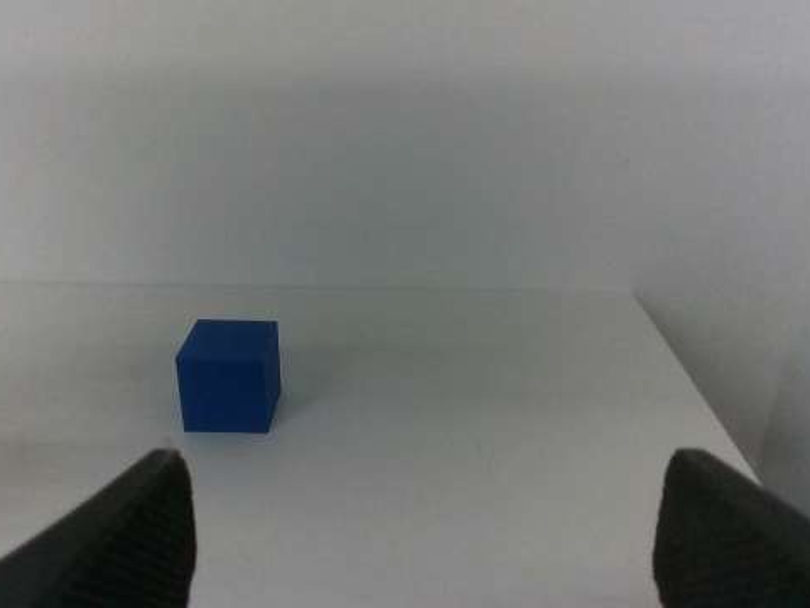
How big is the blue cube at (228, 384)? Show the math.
Real size ≈ 6.9 cm
Edge pixels: (228, 320), (228, 431)
Size in the image = 431 - 320 = 111 px
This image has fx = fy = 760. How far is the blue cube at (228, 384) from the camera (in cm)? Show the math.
Distance from the camera = focal length × real size / size in the image = 760 × 6.9 / 111 = 47.2 cm
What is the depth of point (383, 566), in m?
0.36
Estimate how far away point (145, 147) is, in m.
0.61
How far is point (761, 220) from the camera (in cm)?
62.8
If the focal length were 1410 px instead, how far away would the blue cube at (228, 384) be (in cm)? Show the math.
Distance from the camera = focal length × real size / size in the image = 1410 × 6.9 / 111 = 87.6 cm
